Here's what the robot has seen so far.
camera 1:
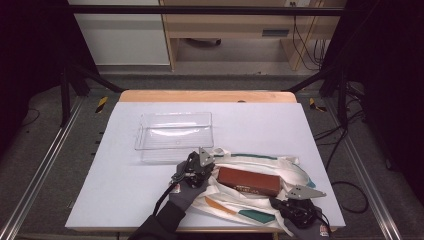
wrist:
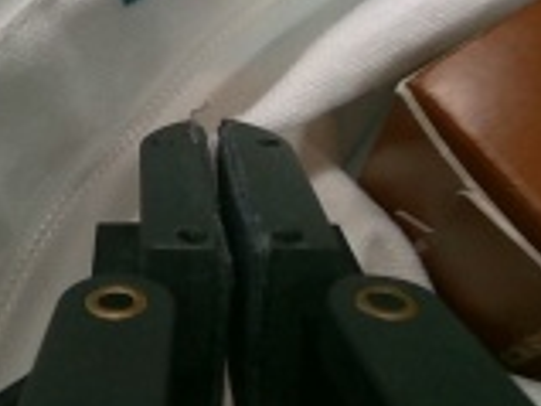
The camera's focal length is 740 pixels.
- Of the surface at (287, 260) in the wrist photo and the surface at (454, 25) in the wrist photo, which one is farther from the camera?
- the surface at (454, 25) in the wrist photo
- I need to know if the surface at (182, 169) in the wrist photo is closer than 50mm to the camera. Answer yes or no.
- no
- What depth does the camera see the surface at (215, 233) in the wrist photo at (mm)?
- 79mm
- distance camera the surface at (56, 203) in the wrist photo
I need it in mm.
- 99mm
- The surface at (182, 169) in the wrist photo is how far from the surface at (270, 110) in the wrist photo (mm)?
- 19mm
